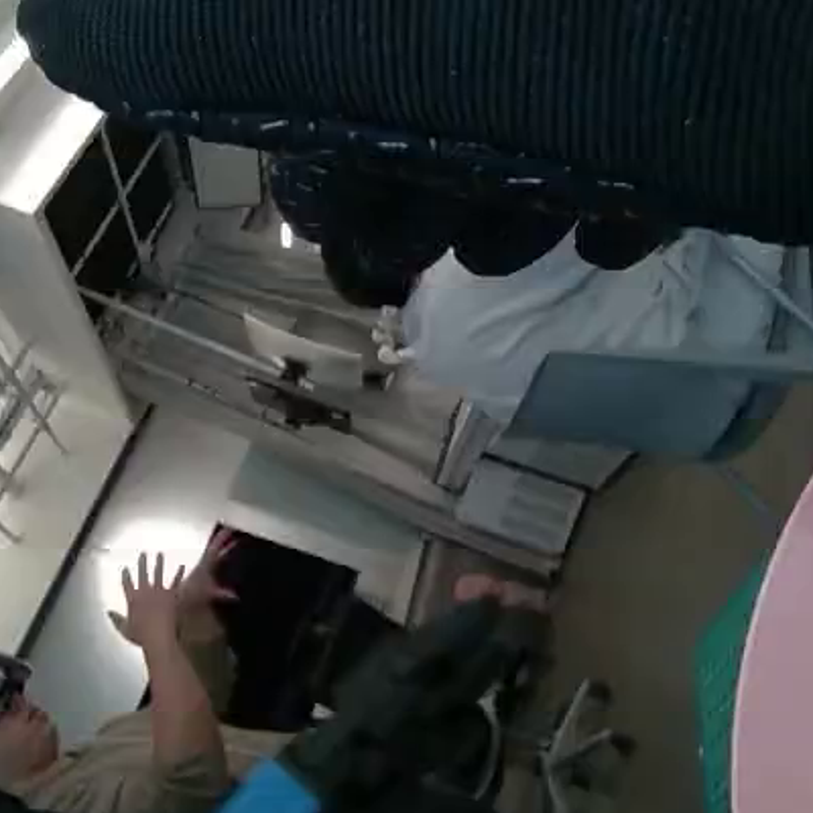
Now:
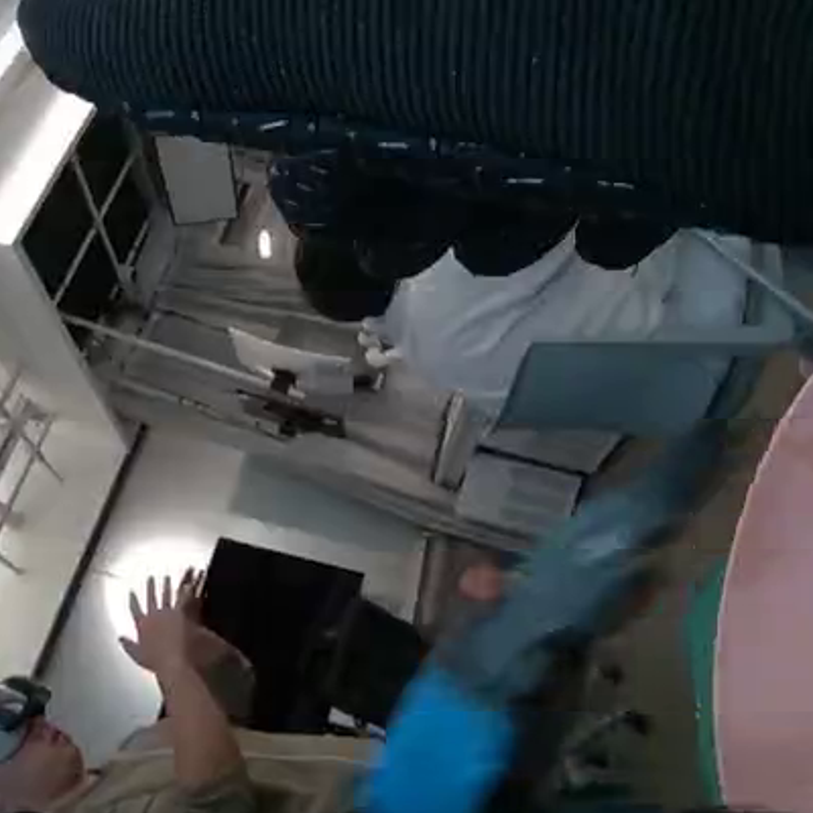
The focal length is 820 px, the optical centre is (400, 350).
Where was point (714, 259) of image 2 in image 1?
[743, 281]
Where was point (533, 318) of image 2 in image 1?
[551, 327]
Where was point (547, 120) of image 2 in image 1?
on the gripper
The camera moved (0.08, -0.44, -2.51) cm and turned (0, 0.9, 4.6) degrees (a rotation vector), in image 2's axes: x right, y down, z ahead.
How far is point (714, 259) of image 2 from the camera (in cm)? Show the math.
Same point in image 1: (743, 281)
Lens distortion: small
Without the rotation = (743, 281) rotated by (0, -0.9, -4.6) degrees = (721, 255)
Disparity in x = 721 - 714 = 7 px, too small to triangulate
Depth by eye ~ 130.6 cm
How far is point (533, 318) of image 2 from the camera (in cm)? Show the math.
Same point in image 1: (551, 327)
Lens distortion: small
Without the rotation = (551, 327) rotated by (0, -0.9, -4.6) degrees = (535, 316)
Disparity in x = 535 - 533 = 2 px, too small to triangulate
Depth by eye ~ 128.2 cm
